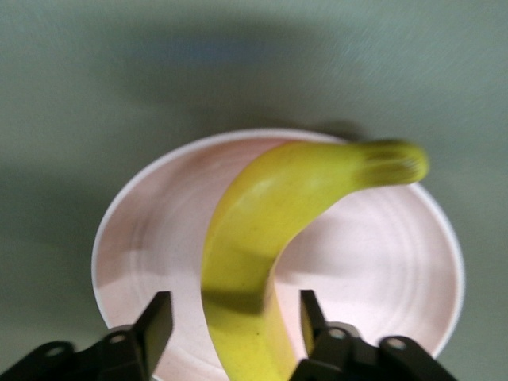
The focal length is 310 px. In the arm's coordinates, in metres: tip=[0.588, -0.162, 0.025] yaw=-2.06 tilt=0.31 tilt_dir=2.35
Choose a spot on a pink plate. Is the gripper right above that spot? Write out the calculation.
Pink plate: at (381, 261)
Where the gripper would land: (235, 303)
Error right in the image: about 0.076 m
Error up in the image: about 0.020 m
Image right, in the arm's axes = (cos(yaw), sin(yaw)) = (cos(-2.06), sin(-2.06)) = (-0.470, -0.883)
Image up, in the arm's axes = (-sin(yaw), cos(yaw)) = (0.883, -0.470)
Move = error right * image right + error up * image up = 0.076 * (-0.470, -0.883) + 0.020 * (0.883, -0.470) = (-0.018, -0.077) m
Goal = tip + move = (0.588, -0.162) + (-0.018, -0.077) = (0.570, -0.239) m
Length of the move = sqrt((-0.018)^2 + (-0.077)^2) = 0.079 m
Lined up (within 0.02 m)? 0.079 >= 0.02, so no
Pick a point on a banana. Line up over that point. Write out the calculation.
Banana: at (270, 231)
Where the gripper would land: (235, 303)
Error right in the image: about 0.018 m
Error up in the image: about 0.055 m
Image right, in the arm's axes = (cos(yaw), sin(yaw)) = (cos(-2.06), sin(-2.06)) = (-0.470, -0.883)
Image up, in the arm's axes = (-sin(yaw), cos(yaw)) = (0.883, -0.470)
Move = error right * image right + error up * image up = 0.018 * (-0.470, -0.883) + 0.055 * (0.883, -0.470) = (0.040, -0.042) m
Goal = tip + move = (0.588, -0.162) + (0.040, -0.042) = (0.628, -0.204) m
Length of the move = sqrt(0.040^2 + (-0.042)^2) = 0.058 m
Lined up before moving (within 0.02 m)? 0.058 >= 0.02, so no
